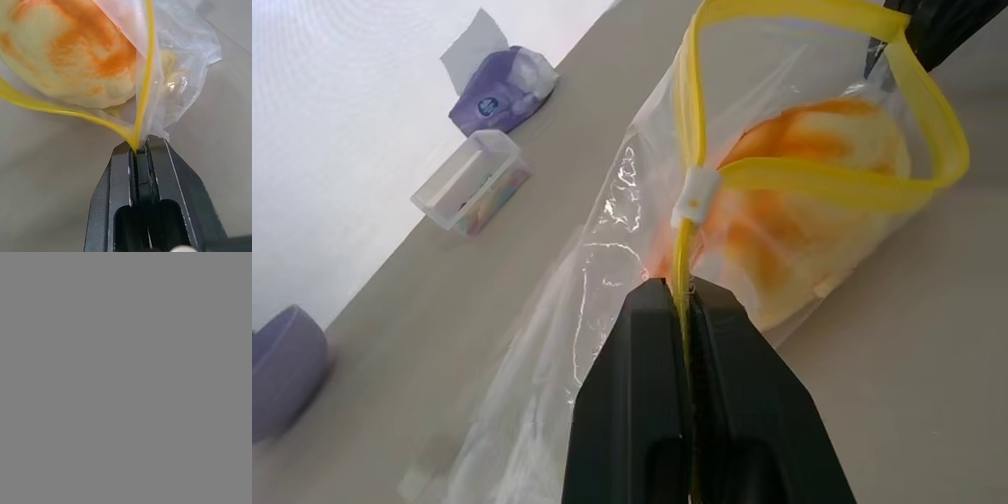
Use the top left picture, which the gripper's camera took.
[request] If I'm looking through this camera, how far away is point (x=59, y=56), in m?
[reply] Somewhere near 0.096 meters.
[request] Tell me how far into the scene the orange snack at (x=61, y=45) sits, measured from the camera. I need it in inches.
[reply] I'd say 3.7 inches.
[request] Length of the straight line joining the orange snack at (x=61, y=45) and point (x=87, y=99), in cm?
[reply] 2.5 centimeters or so.
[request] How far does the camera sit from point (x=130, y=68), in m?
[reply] 0.096 meters from the camera.
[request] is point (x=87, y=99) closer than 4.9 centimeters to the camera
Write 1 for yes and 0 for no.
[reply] 0
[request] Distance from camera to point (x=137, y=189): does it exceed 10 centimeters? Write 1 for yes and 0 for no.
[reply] 0
